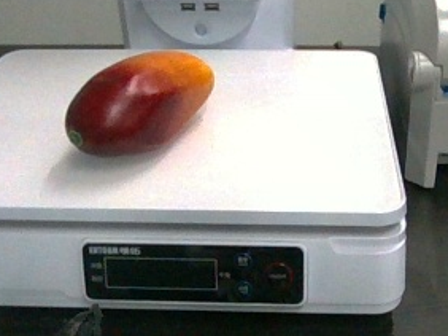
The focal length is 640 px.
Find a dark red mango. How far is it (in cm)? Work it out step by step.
Location: (139, 101)
Edges: (129, 58), (151, 149)
Apparent size = sqrt((151 - 129)^2 + (149 - 58)^2) = 94 px
True size: about 6.3 cm
Depth = focal length * true size / apparent size = 640 * 6.3 / 94 = 42.9 cm
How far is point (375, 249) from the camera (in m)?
0.38
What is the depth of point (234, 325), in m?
0.41
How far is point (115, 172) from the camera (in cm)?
40.7
